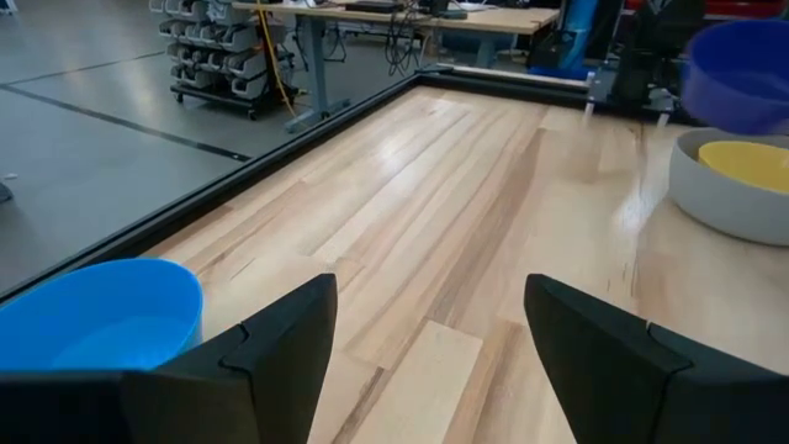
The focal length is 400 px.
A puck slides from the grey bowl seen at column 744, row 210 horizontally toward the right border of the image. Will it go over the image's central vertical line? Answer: no
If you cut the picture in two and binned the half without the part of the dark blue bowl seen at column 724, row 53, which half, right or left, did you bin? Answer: left
